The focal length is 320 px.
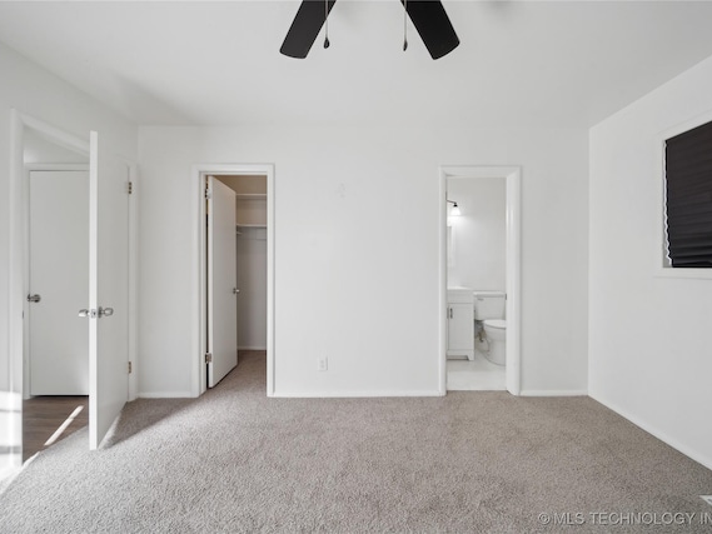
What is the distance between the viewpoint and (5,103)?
6.04 ft

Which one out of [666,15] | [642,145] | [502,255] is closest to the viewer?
[666,15]

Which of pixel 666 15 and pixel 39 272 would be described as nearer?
pixel 666 15

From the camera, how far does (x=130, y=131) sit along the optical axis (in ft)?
9.07

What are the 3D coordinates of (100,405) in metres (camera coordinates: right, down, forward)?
(-1.63, 0.89, 2.08)

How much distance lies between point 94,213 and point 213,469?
174 centimetres

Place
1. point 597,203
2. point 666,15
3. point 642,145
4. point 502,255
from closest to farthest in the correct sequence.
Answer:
point 666,15, point 642,145, point 597,203, point 502,255

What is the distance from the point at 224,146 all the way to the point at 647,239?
342cm

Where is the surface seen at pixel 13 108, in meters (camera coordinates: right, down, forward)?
(-1.95, -0.90, 1.88)

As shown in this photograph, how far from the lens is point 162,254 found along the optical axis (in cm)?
283

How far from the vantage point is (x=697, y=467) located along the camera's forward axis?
1.79 meters

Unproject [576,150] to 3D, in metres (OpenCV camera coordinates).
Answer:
(1.97, -1.04, 2.76)

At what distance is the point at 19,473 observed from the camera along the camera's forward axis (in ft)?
6.04

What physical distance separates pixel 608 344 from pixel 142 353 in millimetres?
3978

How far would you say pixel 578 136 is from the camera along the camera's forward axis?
2760 mm

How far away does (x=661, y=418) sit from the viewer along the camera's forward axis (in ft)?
6.83

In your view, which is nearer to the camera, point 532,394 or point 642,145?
point 642,145

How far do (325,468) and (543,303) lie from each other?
225 centimetres

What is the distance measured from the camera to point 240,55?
186cm

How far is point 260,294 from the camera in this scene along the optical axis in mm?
4427

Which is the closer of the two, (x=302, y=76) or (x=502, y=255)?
(x=302, y=76)

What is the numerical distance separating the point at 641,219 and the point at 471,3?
1.95 m

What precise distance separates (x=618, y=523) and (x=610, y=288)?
1743 millimetres
